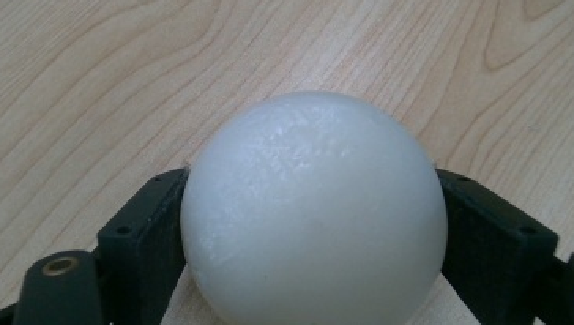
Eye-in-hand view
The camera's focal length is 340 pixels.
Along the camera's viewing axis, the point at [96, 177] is 4 in out.
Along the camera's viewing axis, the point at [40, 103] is 5 in out.
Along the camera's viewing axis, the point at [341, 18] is 5 in out.
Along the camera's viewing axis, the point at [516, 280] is 3 in out.
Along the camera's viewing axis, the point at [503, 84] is 5 in out.
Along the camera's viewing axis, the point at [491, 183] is 5 in out.
